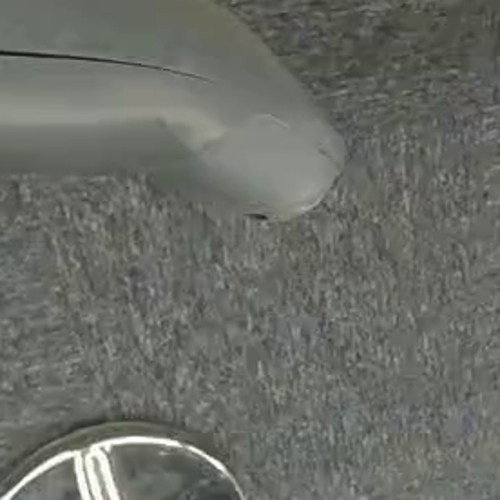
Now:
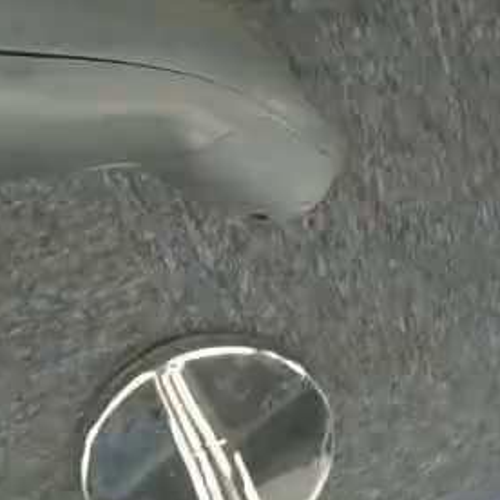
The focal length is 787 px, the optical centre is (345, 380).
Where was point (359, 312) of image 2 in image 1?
[290, 419]
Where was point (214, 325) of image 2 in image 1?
[144, 413]
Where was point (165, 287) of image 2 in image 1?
[101, 370]
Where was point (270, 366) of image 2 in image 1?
[193, 462]
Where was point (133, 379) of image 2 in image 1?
[52, 456]
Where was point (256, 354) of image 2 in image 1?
[180, 447]
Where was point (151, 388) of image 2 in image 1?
[69, 468]
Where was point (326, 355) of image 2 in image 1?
[252, 457]
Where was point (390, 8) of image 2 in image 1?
[361, 143]
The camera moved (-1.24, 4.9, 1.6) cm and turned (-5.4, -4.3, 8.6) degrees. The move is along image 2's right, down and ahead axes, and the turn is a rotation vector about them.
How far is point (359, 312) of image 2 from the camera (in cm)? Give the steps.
Same point in image 1: (290, 419)
Lens distortion: small
Without the rotation = (290, 419) rotated by (5.4, 4.3, -8.6) degrees = (350, 348)
Shift in y = 348 - 312 = 36 px
Pixels from centre = 348 - 380 = -32 px
Depth = (focal length * move down - pixels from centre * move ahead) / shift = (787 * 4.9 - (-32) * 1.6) / 36 = (3856.3 - (-51.2)) / 36 = 3907.5 / 36 = 108.5 cm
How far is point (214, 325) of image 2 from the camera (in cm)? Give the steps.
Same point in image 1: (144, 413)
Lens distortion: small
Without the rotation = (144, 413) rotated by (5.4, 4.3, -8.6) degrees = (207, 364)
Shift in y = 364 - 325 = 39 px
Pixels from centre = 364 - 380 = -16 px
Depth = (focal length * move down - pixels from centre * move ahead) / shift = (787 * 4.9 - (-16) * 1.6) / 39 = (3856.3 - (-25.6)) / 39 = 3881.9 / 39 = 99.5 cm
